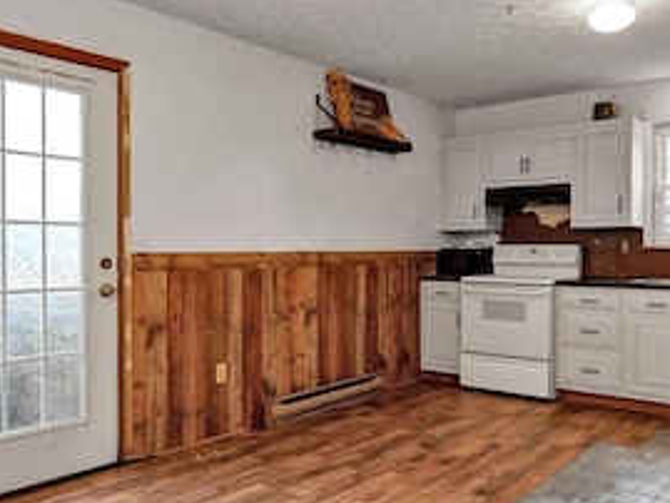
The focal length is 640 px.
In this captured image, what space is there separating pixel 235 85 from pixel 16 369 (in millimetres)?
2029

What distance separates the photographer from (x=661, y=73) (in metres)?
4.57

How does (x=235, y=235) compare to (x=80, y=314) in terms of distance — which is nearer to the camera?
(x=80, y=314)

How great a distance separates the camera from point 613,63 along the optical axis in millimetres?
4351

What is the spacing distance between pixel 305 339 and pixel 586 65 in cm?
274

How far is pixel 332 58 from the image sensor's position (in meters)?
4.43

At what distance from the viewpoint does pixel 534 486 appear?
116 inches

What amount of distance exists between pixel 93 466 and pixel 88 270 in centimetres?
100

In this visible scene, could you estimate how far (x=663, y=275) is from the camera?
4.72 m

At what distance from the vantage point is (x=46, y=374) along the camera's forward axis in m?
3.17

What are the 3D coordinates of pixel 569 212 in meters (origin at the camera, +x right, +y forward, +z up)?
(1.94, 5.18, 0.31)

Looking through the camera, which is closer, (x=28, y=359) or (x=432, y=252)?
(x=28, y=359)

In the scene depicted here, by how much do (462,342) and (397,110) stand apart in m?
1.96

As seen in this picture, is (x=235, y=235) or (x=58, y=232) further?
(x=235, y=235)

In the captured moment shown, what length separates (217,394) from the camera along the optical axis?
3878 mm

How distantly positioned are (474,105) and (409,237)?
1.38 m

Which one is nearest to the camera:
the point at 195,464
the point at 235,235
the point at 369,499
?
the point at 369,499

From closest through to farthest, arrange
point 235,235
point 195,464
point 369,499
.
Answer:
point 369,499 → point 195,464 → point 235,235

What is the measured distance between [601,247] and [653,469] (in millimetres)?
2255

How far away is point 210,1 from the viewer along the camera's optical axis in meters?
3.43

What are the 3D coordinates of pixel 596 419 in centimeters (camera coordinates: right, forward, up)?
(174, 411, -111)

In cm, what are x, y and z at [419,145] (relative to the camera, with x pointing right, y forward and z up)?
(75, 553, 91)

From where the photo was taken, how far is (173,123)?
3682 millimetres
